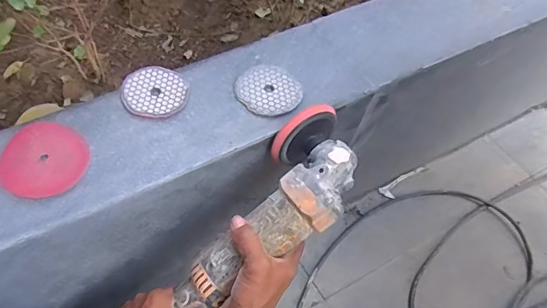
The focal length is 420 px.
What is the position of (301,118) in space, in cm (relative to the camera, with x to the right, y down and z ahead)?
(3.2, -4.2, 51.0)

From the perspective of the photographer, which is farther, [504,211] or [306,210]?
[504,211]

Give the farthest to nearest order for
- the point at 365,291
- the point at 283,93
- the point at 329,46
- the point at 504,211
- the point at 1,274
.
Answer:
1. the point at 504,211
2. the point at 365,291
3. the point at 329,46
4. the point at 283,93
5. the point at 1,274

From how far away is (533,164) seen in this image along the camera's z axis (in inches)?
42.03

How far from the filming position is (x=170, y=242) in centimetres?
59.5

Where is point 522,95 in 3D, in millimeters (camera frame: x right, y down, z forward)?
(555, -130, 1036)

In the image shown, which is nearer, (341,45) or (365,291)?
(341,45)

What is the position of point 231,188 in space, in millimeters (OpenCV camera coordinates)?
(-58, 48, 563)

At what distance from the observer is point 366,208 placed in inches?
36.96

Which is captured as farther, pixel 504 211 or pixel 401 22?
pixel 504 211

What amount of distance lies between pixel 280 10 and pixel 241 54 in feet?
0.77

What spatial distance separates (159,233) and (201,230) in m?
0.09

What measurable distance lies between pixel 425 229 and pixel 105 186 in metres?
0.71

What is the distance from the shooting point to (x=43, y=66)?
0.64 meters

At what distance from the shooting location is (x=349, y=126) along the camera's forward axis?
2.031ft

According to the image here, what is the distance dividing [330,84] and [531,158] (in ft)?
2.43

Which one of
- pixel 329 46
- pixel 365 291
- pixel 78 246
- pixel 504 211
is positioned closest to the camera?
pixel 78 246

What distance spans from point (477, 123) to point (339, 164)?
2.184 feet

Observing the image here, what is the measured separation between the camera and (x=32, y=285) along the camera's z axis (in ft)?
1.51

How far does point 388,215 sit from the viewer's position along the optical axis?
3.082 feet

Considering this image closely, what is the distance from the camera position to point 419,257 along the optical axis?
89.0 cm

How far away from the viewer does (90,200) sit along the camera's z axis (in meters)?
0.43

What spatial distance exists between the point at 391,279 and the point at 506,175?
0.41 m
